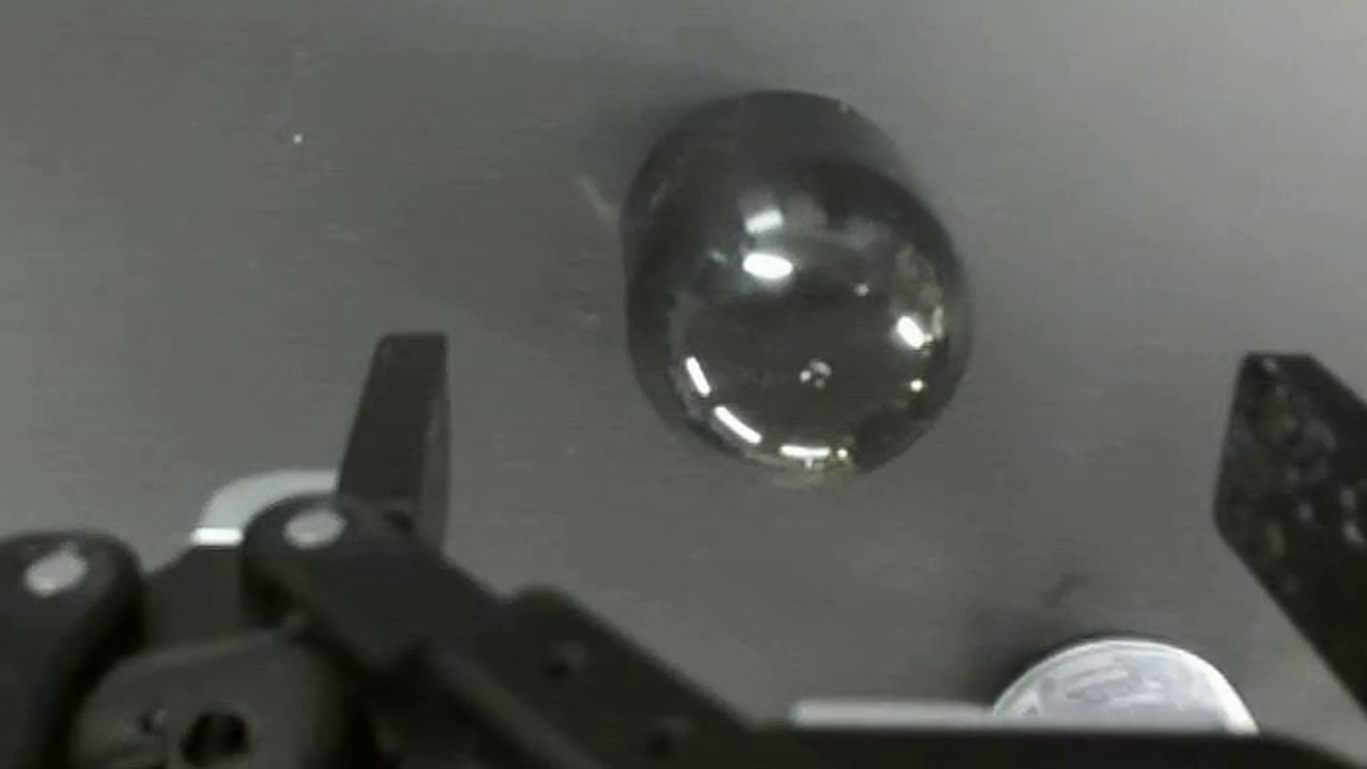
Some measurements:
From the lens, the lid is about 20.9 centimeters away.
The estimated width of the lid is 5.1 centimeters.
